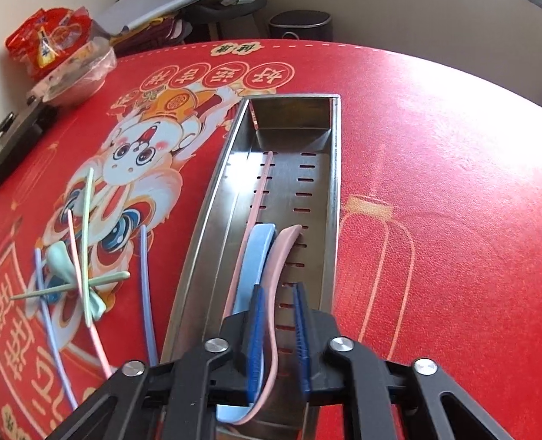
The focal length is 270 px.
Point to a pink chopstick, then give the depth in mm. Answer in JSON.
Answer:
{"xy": [258, 198], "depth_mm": 230}

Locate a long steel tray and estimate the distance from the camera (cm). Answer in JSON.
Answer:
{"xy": [199, 237], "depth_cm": 17.5}

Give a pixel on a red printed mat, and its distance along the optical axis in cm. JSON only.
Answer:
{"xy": [477, 246], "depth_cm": 17.5}

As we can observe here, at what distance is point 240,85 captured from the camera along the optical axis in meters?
0.335

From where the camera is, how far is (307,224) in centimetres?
21.1

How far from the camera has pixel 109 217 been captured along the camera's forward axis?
254 mm

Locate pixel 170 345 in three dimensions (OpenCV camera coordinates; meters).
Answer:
(-0.061, 0.074, 0.140)

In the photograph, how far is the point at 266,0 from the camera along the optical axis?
0.809 meters

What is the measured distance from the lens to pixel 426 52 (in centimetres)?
81.0

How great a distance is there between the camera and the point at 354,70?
321 millimetres

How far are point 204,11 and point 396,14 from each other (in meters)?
0.720

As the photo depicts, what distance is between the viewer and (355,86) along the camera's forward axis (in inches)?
11.82

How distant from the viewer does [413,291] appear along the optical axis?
0.170 metres

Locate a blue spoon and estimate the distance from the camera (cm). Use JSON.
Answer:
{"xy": [254, 263], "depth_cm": 17.6}

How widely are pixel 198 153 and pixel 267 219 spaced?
0.385 feet

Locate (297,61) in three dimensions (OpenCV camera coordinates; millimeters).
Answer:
(38, -239, 352)

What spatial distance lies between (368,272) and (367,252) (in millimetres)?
16

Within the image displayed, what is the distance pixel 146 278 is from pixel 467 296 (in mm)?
258

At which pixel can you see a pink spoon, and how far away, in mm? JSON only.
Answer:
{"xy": [282, 255], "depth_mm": 175}

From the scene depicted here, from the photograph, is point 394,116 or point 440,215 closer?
point 440,215

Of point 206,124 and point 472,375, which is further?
point 206,124

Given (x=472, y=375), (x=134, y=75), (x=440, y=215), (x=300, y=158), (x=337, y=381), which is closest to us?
(x=337, y=381)
